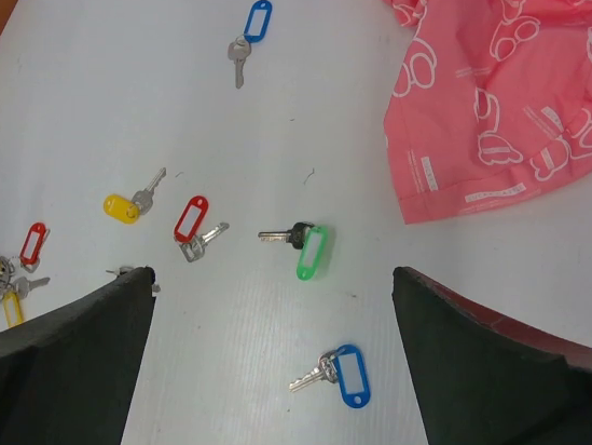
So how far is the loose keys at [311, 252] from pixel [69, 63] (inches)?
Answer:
15.3 in
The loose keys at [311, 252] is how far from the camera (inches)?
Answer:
13.9 in
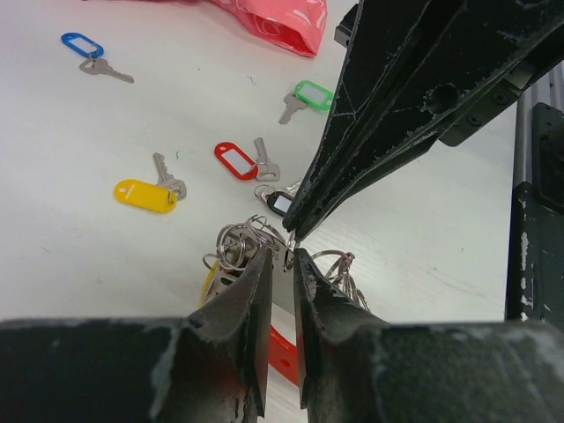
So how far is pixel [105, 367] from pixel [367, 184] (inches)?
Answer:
5.5 in
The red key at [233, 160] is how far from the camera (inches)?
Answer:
12.0 in
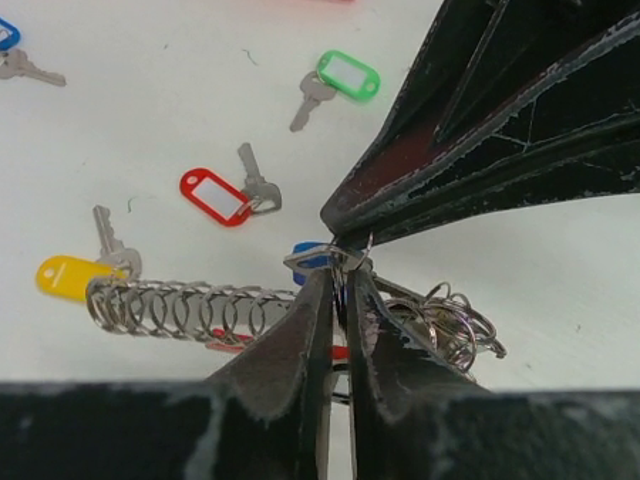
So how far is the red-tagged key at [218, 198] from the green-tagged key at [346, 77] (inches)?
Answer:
4.8 in
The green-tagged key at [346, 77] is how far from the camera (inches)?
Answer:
14.5 in
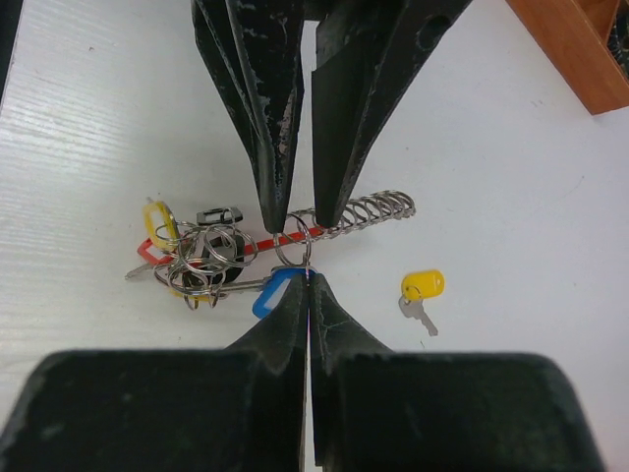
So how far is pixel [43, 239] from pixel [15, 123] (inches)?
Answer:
2.4 in
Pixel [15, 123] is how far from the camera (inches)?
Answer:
7.7 in
